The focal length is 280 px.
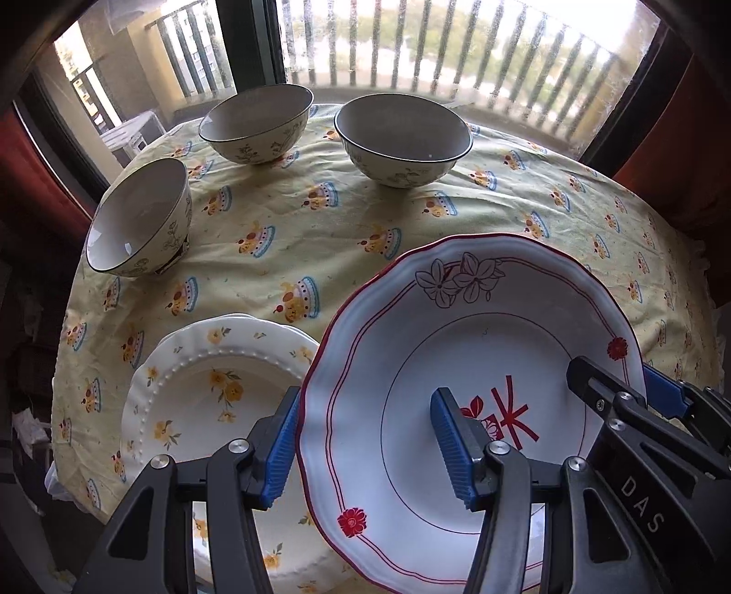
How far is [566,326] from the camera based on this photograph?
0.130 metres

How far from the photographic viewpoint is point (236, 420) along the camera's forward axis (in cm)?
17.9

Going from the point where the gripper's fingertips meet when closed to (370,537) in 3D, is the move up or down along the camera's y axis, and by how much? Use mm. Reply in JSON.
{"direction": "down", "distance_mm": 55}

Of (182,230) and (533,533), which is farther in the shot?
(182,230)

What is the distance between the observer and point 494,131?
322 mm

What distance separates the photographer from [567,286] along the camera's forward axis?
12.6cm

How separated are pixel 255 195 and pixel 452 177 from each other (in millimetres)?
219

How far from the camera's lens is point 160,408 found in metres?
0.160

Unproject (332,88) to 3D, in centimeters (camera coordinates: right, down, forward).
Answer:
(-25.4, -162.8, 147.8)

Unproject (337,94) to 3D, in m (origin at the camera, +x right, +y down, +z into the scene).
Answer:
(-0.212, -1.538, 1.458)

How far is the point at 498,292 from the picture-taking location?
5.37 inches

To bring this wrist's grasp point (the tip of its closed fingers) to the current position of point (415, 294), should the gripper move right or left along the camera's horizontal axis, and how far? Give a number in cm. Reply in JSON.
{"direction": "right", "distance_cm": 2.2}

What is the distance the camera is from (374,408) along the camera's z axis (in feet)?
0.401

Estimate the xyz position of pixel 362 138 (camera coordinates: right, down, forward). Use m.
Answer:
(-0.006, -0.181, 0.240)

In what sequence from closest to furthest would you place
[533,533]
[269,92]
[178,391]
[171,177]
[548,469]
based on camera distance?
[548,469], [533,533], [178,391], [171,177], [269,92]

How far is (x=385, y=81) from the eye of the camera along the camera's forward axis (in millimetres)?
1427

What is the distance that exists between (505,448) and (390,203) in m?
0.246

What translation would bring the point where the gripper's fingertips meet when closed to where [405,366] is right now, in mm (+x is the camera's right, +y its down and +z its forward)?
(18, -13, 2)

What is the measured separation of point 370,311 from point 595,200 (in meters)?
0.431

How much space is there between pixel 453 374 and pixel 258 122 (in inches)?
13.33

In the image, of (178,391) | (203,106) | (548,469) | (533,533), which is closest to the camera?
(548,469)

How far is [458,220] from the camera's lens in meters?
0.258

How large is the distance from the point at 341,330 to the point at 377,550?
0.316 feet

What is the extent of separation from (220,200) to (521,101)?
2.214 m

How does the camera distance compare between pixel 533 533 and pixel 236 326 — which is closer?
pixel 533 533

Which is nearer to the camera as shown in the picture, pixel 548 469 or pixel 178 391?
pixel 548 469

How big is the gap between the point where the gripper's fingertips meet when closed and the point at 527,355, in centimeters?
8.9
